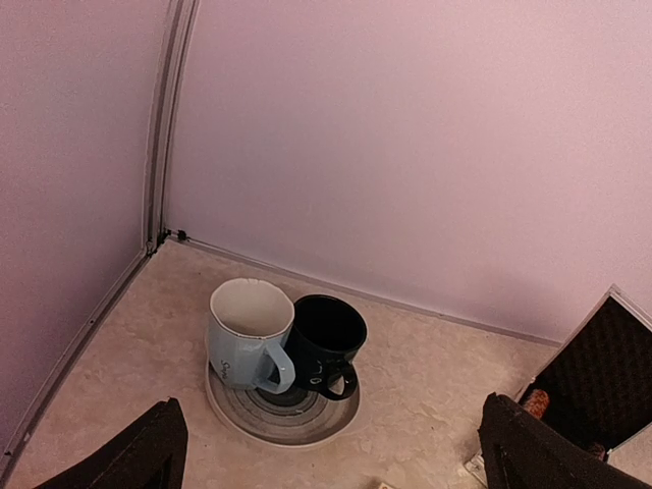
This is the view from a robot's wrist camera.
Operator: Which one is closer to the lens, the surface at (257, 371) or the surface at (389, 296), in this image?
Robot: surface at (257, 371)
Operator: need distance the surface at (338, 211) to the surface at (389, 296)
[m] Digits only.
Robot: 0.19
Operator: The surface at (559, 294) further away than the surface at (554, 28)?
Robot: Yes
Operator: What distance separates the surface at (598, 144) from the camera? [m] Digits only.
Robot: 0.44
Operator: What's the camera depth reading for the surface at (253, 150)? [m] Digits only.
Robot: 0.52
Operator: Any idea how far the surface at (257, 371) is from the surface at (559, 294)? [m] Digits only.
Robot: 0.59
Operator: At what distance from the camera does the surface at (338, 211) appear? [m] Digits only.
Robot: 0.56
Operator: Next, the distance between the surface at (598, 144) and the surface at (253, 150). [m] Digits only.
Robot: 0.55
